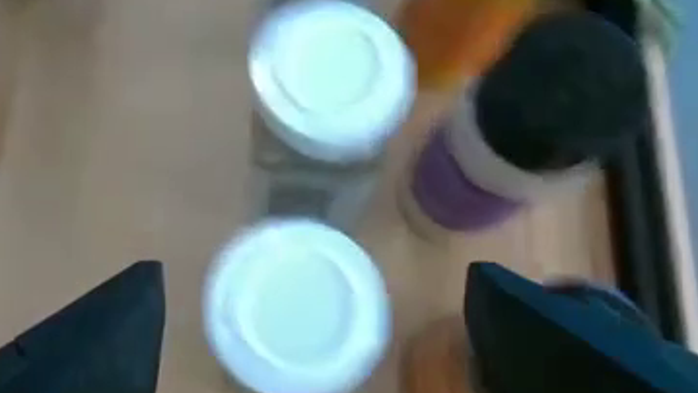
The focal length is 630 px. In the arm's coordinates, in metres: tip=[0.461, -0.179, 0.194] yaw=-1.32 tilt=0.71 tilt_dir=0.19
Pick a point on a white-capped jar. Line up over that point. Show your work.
White-capped jar: pixel (300, 306)
Where the gripper would land: (300, 310)
Gap right in the image ≈ 0.000 m
Gap up in the image ≈ 0.001 m
Image right, in the arm's axes = (cos(yaw), sin(yaw)) = (cos(-1.32), sin(-1.32)) = (0.248, -0.969)
Image up, in the arm's axes = (-sin(yaw), cos(yaw)) = (0.969, 0.248)
Move = gap right × image right + gap up × image up = 0.000 × (0.248, -0.969) + 0.001 × (0.969, 0.248) = (0.001, 0.000) m
Goal = tip + move = (0.461, -0.179) + (0.001, 0.000) = (0.462, -0.179) m
Length of the move = √(0.001² + 0.000²) = 0.001 m
Lined up before the move (within 0.02 m)? 0.001 < 0.02, so yes
